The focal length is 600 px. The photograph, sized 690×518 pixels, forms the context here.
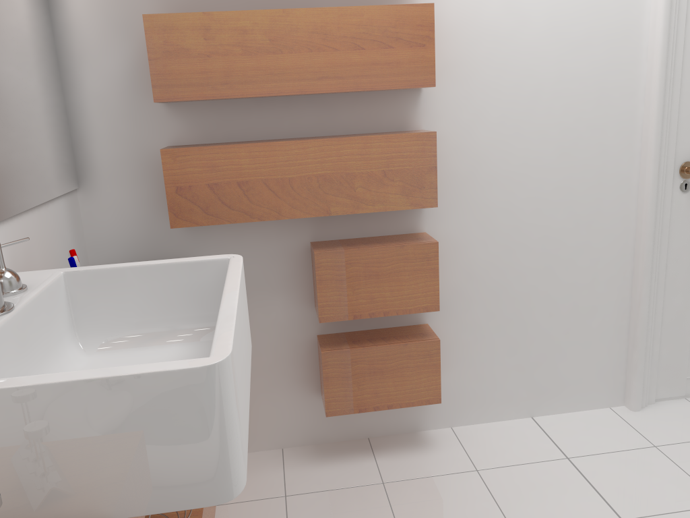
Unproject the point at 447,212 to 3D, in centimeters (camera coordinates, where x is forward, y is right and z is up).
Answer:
(215, 37, 17)

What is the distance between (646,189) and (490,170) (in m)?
0.59

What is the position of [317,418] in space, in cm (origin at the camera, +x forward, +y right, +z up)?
(227, -10, -61)

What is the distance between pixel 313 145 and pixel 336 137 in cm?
8

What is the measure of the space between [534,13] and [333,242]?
1029 mm

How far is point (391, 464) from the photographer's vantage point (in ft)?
7.03

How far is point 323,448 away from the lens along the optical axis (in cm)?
227

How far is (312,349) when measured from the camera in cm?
220

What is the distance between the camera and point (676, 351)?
241 centimetres

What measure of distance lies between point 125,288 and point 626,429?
6.25ft

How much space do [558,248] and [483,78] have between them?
2.27ft

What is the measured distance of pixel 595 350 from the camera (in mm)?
2365

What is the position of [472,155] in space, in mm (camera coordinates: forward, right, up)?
(2108, 448, 365)

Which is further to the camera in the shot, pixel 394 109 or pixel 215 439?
pixel 394 109

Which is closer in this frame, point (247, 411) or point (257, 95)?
point (247, 411)

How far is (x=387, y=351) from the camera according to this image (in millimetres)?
2066

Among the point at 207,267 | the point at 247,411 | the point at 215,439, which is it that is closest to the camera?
the point at 215,439

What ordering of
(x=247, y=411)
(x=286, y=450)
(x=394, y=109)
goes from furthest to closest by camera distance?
(x=286, y=450) → (x=394, y=109) → (x=247, y=411)

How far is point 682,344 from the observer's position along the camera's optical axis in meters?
2.41

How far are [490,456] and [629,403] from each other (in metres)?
0.69

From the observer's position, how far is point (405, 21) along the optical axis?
1812mm

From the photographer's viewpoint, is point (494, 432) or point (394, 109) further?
point (494, 432)

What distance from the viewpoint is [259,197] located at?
1.88 meters
